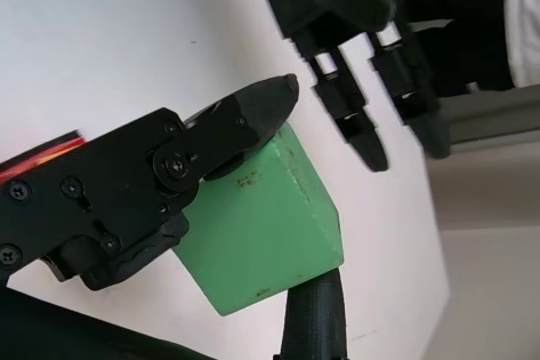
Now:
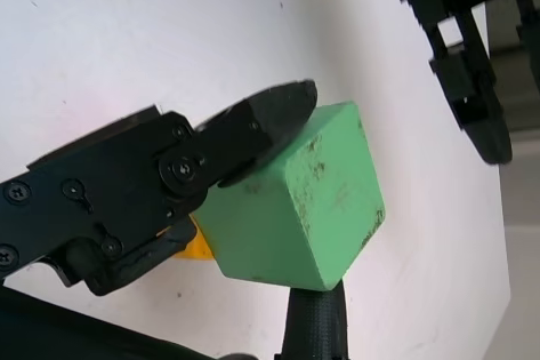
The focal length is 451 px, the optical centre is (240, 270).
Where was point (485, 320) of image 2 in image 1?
[429, 313]
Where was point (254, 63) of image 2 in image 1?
[172, 88]
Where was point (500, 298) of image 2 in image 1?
[444, 293]
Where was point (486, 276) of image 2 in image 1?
[427, 271]
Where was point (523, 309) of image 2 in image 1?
[471, 303]
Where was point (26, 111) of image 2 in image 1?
out of view
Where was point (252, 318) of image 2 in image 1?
[184, 309]
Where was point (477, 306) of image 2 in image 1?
[419, 300]
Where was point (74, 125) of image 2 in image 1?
[7, 146]
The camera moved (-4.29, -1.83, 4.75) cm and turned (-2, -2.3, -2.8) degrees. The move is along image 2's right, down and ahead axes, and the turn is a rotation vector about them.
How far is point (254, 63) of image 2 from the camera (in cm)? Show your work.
Same point in image 1: (172, 88)
Lens distortion: small
With the camera's turn undone = (172, 88) rotated by (2, 2.3, 2.8) degrees = (199, 68)
Parallax in x = 199 − 254 = -55 px
Pixels from centre = 199 − 240 = -41 px
Depth = (focal length × move right − pixels from centre × move ahead) ÷ parallax = (451 × (-4.29) − (-41) × 4.75) ÷ (-55) = (-1934.79 − (-194.75)) ÷ (-55) = -1740.04 ÷ (-55) = 31.6 cm
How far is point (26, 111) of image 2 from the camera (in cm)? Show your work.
Same point in image 1: out of view, so can't triangulate
Depth ≈ 21.1 cm
